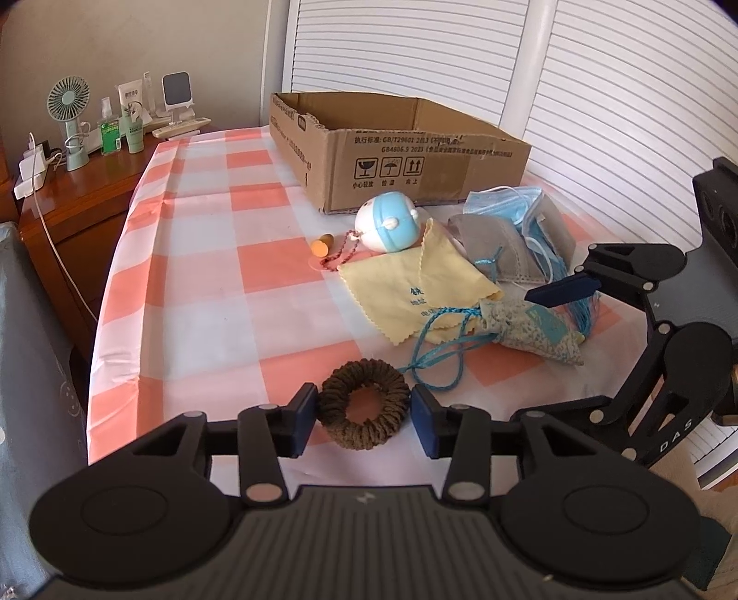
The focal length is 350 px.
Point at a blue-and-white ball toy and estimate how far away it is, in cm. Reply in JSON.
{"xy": [385, 225], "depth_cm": 23.4}
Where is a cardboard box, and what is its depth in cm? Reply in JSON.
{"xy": [352, 147], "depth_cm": 25.3}
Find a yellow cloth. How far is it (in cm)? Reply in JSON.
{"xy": [398, 288], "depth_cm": 23.5}
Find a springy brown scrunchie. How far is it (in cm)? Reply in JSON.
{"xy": [367, 371], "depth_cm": 15.8}
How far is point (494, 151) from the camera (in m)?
0.316
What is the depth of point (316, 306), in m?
0.216
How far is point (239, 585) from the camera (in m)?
0.036
